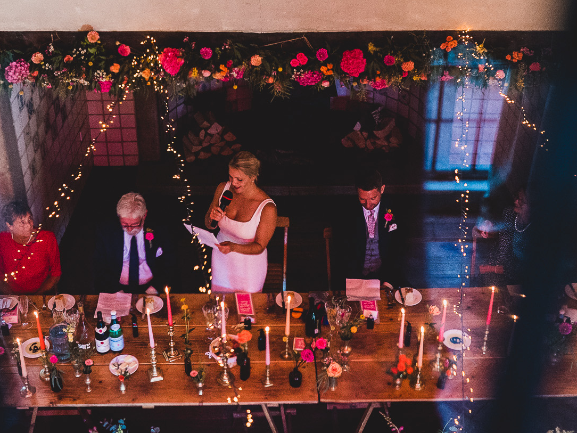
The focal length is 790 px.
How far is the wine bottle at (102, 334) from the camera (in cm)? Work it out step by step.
Edges: (100, 311), (101, 353)
Physical span ~ 26.1 cm
Span in the image = sqrt((101 - 100)**2 + (353 - 311)**2) = 42 px
Depth = focal length * physical span / span in the image = 790 * 26.1 / 42 = 490.9 cm
